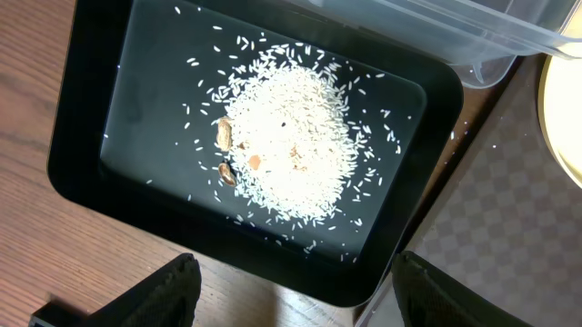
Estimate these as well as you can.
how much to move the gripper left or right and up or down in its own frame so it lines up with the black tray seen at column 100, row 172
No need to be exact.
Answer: Move 18 centimeters left and 5 centimeters down.
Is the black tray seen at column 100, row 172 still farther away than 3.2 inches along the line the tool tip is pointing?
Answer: yes
